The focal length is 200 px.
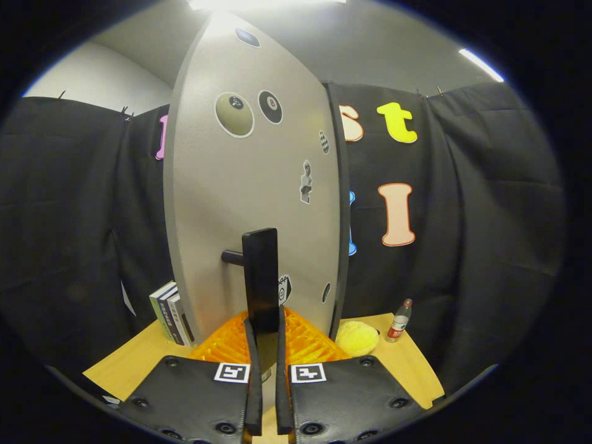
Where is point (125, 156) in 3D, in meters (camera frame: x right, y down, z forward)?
(-0.595, -0.284, 0.491)

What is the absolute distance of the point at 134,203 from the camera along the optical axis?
51.9cm

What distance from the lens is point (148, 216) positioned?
520mm

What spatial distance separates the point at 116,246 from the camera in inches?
21.05

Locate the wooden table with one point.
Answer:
(132, 367)

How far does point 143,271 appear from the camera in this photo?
0.546 metres

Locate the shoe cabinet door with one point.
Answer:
[250,185]

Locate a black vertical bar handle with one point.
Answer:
(261,271)

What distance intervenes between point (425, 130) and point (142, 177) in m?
0.903

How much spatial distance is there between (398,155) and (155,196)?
0.722m

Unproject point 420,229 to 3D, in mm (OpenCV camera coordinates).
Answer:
(361, 19, 502)

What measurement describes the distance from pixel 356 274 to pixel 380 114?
52.2 centimetres

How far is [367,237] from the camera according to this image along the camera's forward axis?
0.516 metres

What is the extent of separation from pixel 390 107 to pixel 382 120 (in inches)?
2.65

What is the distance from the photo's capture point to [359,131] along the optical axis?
0.473 meters

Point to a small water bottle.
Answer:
[399,320]

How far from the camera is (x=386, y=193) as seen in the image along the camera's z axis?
0.495 m

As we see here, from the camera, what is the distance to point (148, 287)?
54.9 centimetres
